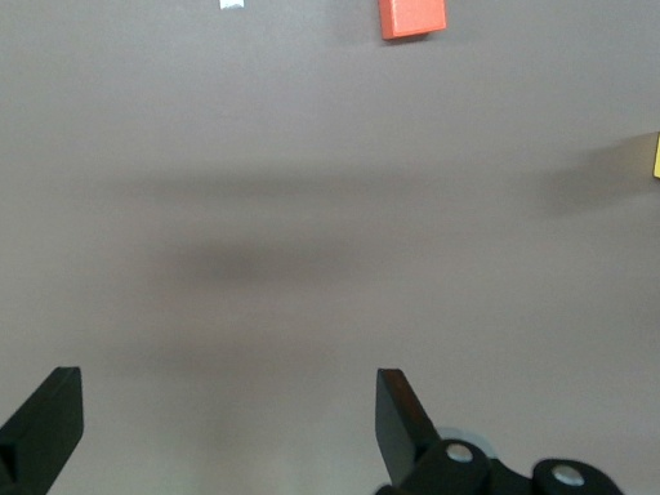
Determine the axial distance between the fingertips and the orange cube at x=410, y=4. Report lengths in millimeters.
315
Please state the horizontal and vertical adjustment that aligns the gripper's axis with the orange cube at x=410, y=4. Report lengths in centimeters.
right: 14.7; up: 20.8
